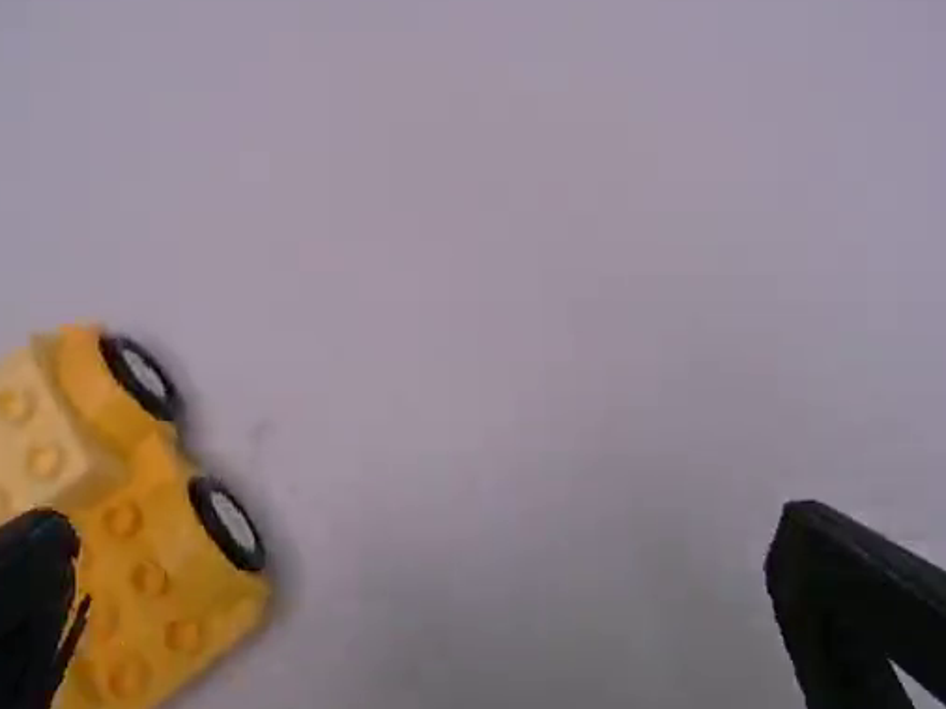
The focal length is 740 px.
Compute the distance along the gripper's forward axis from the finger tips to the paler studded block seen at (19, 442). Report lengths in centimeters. 6.6 cm
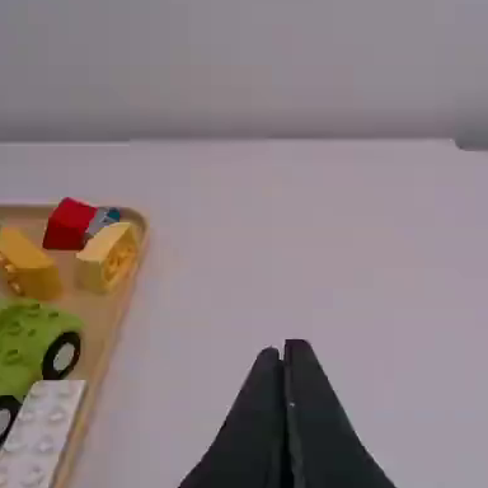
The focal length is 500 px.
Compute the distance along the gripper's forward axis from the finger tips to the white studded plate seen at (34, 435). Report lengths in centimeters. 10.6 cm
